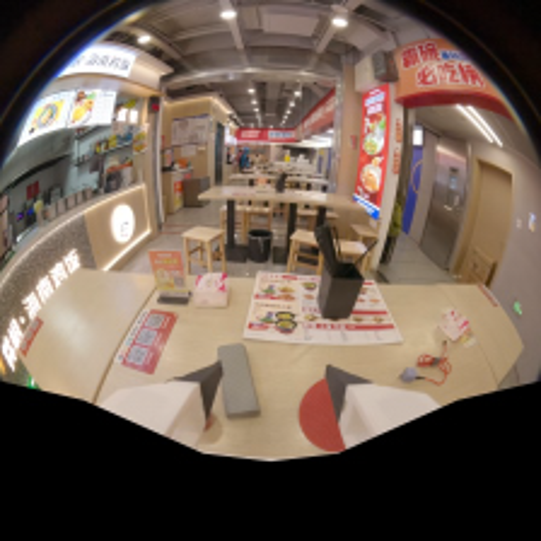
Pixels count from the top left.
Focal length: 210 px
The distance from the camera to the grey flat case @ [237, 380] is 34.6 cm.
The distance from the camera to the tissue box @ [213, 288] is 54.3 cm.
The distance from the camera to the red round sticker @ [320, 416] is 30.5 cm.
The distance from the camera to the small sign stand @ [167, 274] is 53.5 cm.
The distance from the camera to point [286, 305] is 57.8 cm.
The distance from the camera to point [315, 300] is 60.2 cm.
